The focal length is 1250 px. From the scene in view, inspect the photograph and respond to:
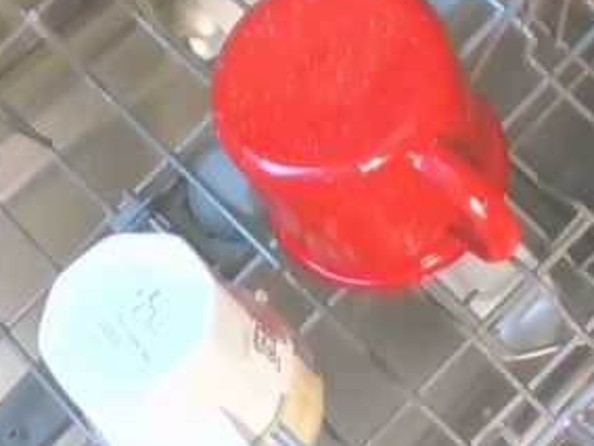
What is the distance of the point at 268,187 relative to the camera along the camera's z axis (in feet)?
1.297

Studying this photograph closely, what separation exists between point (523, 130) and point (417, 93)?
0.490 feet

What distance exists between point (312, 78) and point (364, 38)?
20 millimetres

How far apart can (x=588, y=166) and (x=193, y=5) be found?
0.382 meters

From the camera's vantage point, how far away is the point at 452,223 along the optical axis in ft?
1.336

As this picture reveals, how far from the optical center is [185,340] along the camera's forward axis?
0.376 m

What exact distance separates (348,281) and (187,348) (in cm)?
8.9

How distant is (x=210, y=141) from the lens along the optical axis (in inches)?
19.77

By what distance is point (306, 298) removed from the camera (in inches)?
19.46

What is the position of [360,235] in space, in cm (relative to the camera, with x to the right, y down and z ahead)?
(2.1, 0.4, 41.1)

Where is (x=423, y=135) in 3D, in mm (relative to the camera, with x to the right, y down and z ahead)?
(38, -26, 378)

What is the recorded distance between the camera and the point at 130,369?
1.242 ft

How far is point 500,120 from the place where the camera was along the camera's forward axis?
50.2 cm

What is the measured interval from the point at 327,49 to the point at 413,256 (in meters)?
0.078

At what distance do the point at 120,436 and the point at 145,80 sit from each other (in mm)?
460

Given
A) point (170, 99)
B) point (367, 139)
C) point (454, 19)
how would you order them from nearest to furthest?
point (367, 139), point (454, 19), point (170, 99)

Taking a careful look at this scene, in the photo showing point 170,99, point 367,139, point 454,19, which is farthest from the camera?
point 170,99

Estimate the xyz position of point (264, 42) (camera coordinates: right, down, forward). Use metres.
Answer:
(-0.010, -0.057, 0.402)

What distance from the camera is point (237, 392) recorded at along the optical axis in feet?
1.287

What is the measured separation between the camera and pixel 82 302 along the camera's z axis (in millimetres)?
391

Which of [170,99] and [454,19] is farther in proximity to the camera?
[170,99]

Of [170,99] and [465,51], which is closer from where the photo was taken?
[465,51]

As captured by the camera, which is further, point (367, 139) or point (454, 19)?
point (454, 19)
